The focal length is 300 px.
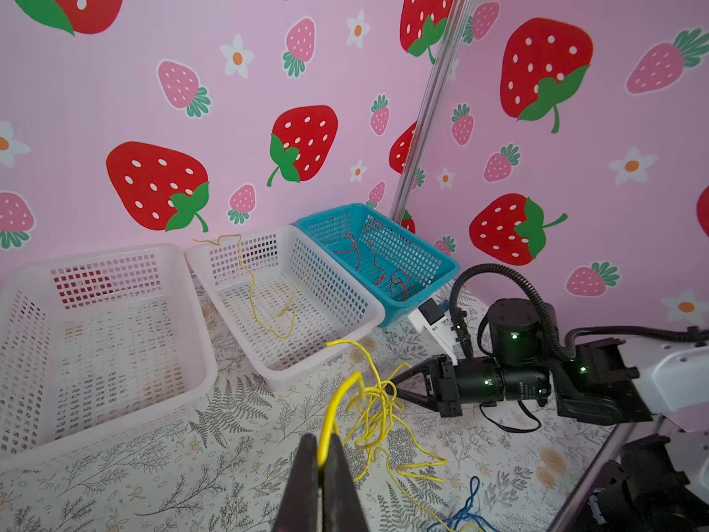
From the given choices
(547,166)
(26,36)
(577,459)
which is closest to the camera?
(26,36)

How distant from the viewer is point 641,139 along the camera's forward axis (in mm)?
604

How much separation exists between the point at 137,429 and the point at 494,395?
480 mm

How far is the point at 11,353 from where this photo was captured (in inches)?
14.16

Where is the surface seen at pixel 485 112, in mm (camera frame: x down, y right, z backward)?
(-351, 317, -794)

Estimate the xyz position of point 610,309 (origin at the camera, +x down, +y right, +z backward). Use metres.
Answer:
(0.087, 0.532, -0.688)

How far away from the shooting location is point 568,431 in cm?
58.3

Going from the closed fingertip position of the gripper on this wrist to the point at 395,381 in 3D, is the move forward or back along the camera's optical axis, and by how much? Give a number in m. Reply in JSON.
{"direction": "forward", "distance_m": 0.362}

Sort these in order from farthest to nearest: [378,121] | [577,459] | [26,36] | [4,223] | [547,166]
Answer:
1. [378,121]
2. [547,166]
3. [577,459]
4. [4,223]
5. [26,36]

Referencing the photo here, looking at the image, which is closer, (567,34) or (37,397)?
(37,397)

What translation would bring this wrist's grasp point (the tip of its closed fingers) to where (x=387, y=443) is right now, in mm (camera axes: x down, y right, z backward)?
(214, 63, -388)

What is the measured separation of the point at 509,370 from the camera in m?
0.392

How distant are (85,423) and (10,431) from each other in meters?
0.081

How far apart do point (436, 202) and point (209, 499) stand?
0.873 m

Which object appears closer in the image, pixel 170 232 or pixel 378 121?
pixel 170 232

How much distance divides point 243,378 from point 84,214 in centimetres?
40.9

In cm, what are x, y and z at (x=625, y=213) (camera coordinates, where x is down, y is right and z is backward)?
(-9.3, 51.3, -63.9)

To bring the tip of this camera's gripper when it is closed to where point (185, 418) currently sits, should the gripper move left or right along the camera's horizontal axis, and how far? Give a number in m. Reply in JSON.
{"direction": "left", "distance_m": 0.252}

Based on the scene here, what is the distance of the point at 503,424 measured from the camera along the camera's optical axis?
0.562 m

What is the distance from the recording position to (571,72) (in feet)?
2.153

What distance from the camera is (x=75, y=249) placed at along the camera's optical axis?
51.6 cm

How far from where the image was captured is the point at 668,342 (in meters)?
0.350

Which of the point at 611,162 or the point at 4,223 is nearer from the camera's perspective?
the point at 4,223

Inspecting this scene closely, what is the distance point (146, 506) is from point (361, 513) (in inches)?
17.76

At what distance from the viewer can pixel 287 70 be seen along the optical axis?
2.005ft

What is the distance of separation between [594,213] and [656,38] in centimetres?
27.0

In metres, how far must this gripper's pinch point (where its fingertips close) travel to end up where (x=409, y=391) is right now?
0.395
